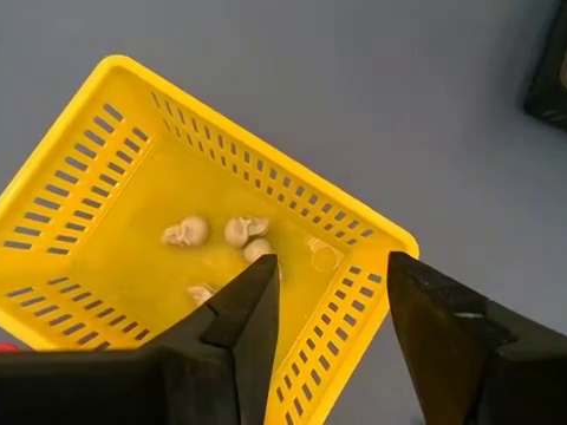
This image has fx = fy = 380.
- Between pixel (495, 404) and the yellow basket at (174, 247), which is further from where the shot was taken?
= yellow basket at (174, 247)
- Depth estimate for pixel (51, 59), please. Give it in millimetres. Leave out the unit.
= 221
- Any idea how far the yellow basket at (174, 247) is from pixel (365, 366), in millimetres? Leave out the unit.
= 120
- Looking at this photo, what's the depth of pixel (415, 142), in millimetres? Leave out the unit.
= 220
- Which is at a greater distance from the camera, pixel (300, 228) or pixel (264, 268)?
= pixel (300, 228)
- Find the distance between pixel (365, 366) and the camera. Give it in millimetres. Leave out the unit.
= 203
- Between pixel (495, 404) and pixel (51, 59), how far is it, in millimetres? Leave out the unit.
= 259
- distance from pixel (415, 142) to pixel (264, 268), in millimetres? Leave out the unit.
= 159
